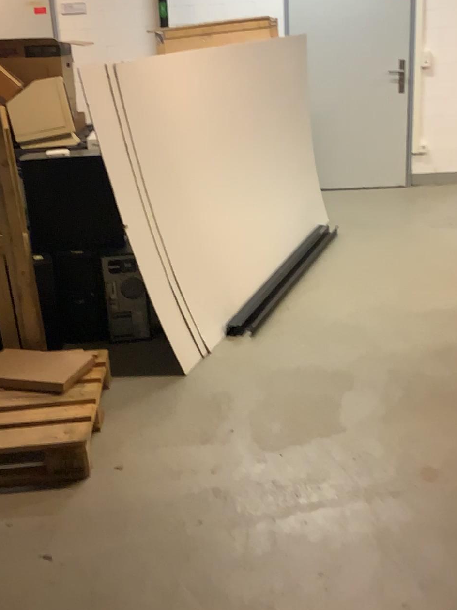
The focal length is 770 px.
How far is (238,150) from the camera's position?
449cm

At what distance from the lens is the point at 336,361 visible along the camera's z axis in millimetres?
3486

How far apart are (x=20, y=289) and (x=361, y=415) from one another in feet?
5.41

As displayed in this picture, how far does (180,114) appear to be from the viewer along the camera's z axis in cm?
389

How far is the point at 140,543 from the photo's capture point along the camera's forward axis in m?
2.37

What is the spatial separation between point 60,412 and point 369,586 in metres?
1.27

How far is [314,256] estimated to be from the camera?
4.93 meters

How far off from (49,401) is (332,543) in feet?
3.96

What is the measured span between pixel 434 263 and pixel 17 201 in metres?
2.56

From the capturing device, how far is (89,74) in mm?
3337

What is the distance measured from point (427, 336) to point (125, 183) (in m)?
1.59

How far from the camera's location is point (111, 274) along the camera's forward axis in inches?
150

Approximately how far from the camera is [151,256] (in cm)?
347

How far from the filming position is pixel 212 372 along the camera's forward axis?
3470mm

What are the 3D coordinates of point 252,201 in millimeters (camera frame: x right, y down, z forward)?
(147, -618, 4589)

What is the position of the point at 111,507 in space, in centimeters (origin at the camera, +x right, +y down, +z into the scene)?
(-38, 65, 255)

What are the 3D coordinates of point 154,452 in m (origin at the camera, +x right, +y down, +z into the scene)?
(-0.27, 0.54, 2.85)

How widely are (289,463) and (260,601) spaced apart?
0.67m
